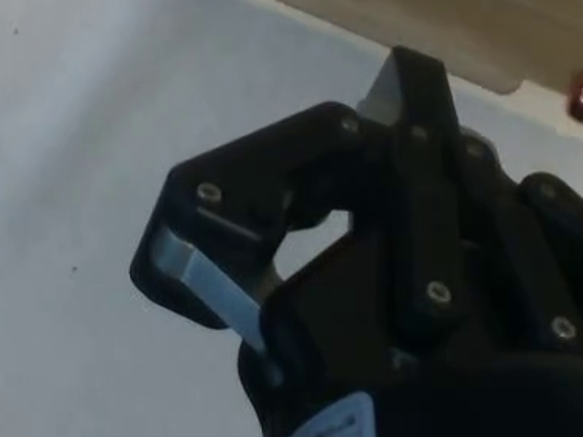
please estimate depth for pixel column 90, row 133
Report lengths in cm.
54.8 centimetres
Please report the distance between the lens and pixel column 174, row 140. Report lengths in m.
0.543 metres
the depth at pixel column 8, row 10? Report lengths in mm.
512 millimetres
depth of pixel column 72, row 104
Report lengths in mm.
538 millimetres
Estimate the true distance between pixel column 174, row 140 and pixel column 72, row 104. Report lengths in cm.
6.0 centimetres
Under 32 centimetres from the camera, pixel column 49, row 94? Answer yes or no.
No
